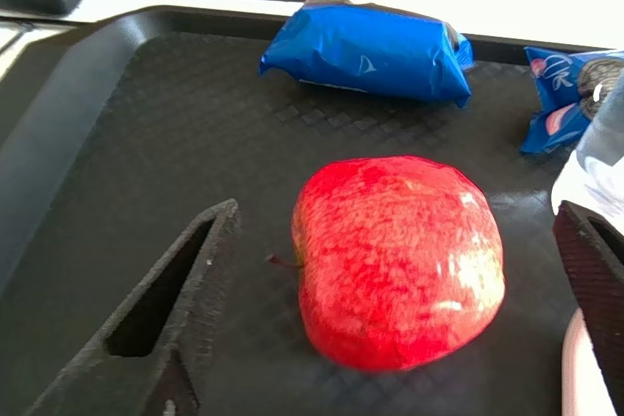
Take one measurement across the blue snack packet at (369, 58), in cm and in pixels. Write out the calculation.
Physical size ≈ 4.9 cm
Edge pixels: (363, 92), (378, 9)
Size in pixels = √((378 − 363)² + (92 − 9)²) = 84 px
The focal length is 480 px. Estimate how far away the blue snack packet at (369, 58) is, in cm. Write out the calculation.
Depth = focal length × physical size / size in pixels = 480 × 4.9 / 84 = 28.0 cm
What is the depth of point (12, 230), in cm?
23.2
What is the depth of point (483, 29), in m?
0.352
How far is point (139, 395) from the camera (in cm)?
7.2
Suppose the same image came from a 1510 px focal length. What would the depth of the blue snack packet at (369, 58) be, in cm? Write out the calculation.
Depth = focal length × physical size / size in pixels = 1510 × 4.9 / 84 = 88.1 cm
